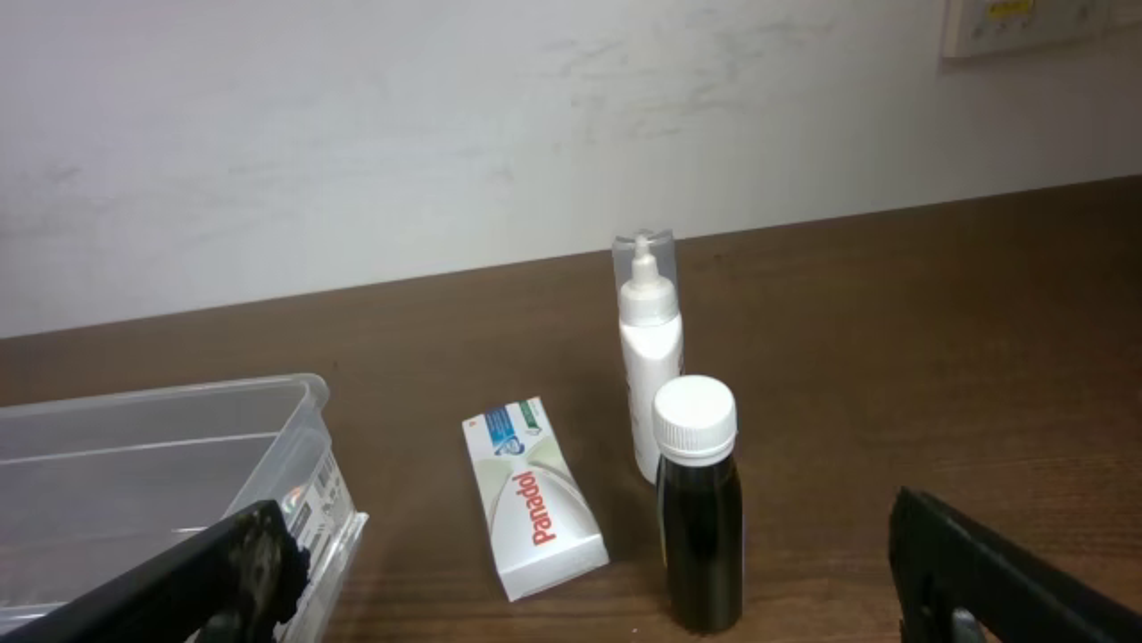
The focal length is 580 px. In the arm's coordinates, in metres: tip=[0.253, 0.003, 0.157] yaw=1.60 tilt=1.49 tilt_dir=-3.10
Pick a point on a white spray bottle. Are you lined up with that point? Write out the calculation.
White spray bottle: pixel (650, 358)
Where the gripper would land if it went straight down: below the picture
Error right in the picture ≈ 0.027 m
Error up in the picture ≈ 0.167 m
Picture right, in the arm's axes = (cos(yaw), sin(yaw)) = (cos(1.60), sin(1.60)) = (-0.029, 1.000)
Picture up, in the arm's axes = (-sin(yaw), cos(yaw)) = (-1.000, -0.029)
Move = error right × picture right + error up × picture up = 0.027 × (-0.029, 1.000) + 0.167 × (-1.000, -0.029) = (-0.168, 0.022) m
Target = tip + move = (0.253, 0.003) + (-0.168, 0.022) = (0.085, 0.025) m
Length of the move = √((-0.168)² + 0.022²) = 0.169 m
Lined up (within 0.02 m)? 0.169 ≥ 0.02, so no
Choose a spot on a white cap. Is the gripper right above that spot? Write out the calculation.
White cap: pixel (695, 420)
Where the gripper would land if it went straight down: below the picture
Error right in the picture ≈ 0.035 m
Error up in the picture ≈ 0.094 m
Picture right, in the arm's axes = (cos(yaw), sin(yaw)) = (cos(1.60), sin(1.60)) = (-0.029, 1.000)
Picture up, in the arm's axes = (-sin(yaw), cos(yaw)) = (-1.000, -0.029)
Move = error right × picture right + error up × picture up = 0.035 × (-0.029, 1.000) + 0.094 × (-1.000, -0.029) = (-0.095, 0.032) m
Target = tip + move = (0.253, 0.003) + (-0.095, 0.032) = (0.158, 0.035) m
Length of the move = √((-0.095)² + 0.032²) = 0.100 m
Lined up (within 0.02 m)? 0.100 ≥ 0.02, so no
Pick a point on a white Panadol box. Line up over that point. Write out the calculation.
White Panadol box: pixel (532, 497)
Where the gripper would land if it went straight down: below the picture
Error right in the picture ≈ -0.042 m
Error up in the picture ≈ 0.150 m
Picture right, in the arm's axes = (cos(yaw), sin(yaw)) = (cos(1.60), sin(1.60)) = (-0.029, 1.000)
Picture up, in the arm's axes = (-sin(yaw), cos(yaw)) = (-1.000, -0.029)
Move = error right × picture right + error up × picture up = -0.042 × (-0.029, 1.000) + 0.150 × (-1.000, -0.029) = (-0.149, -0.046) m
Target = tip + move = (0.253, 0.003) + (-0.149, -0.046) = (0.104, -0.043) m
Length of the move = √((-0.149)² + (-0.046)²) = 0.156 m
Lined up before the move (within 0.02 m)? 0.156 ≥ 0.02, so no
